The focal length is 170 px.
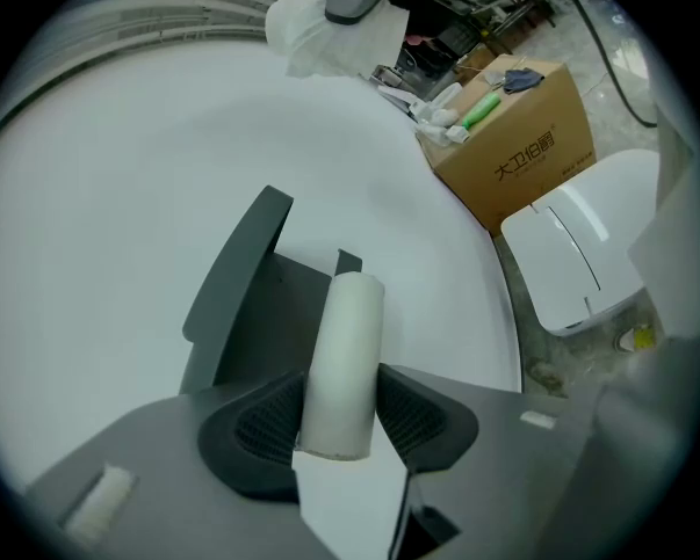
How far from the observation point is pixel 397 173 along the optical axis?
46.2 centimetres

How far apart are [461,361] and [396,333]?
0.716 ft

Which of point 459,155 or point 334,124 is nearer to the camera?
point 334,124

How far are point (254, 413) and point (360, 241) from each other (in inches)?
9.82

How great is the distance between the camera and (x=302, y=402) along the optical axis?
0.084m

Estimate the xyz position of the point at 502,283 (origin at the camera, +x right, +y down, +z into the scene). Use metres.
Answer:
(0.823, 0.018, 0.785)

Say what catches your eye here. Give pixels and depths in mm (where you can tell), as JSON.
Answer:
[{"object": "white toilet lid", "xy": [579, 253]}, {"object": "holder", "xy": [249, 299]}, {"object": "old roll", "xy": [344, 363], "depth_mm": 87}]

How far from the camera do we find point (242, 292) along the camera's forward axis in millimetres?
78

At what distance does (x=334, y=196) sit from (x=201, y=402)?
29.5cm

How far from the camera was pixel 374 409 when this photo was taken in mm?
86

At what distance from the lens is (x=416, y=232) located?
15.03 inches

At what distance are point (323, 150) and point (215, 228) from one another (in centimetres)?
27.8

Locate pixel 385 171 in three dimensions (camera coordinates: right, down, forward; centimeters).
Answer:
(9.9, -29.4, 42.4)

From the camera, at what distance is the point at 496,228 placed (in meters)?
0.911

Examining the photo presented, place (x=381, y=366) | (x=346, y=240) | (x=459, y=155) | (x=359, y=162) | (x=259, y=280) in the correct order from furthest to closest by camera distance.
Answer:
(x=459, y=155), (x=359, y=162), (x=346, y=240), (x=259, y=280), (x=381, y=366)

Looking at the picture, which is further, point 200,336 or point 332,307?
point 332,307

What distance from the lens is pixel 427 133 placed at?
79.9 cm

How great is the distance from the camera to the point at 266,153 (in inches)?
8.94
